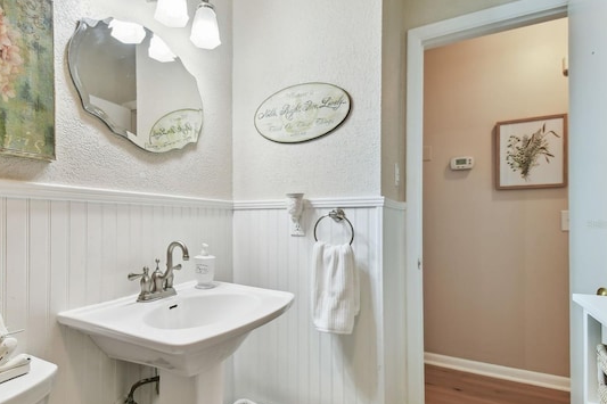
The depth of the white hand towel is 146 centimetres.
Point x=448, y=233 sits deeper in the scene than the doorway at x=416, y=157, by 77 centimetres.
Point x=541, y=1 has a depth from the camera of 162 centimetres.
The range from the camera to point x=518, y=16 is 166 centimetres.
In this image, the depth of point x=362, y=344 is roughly 151 centimetres.
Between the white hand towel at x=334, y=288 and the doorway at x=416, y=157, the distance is 87 centimetres.
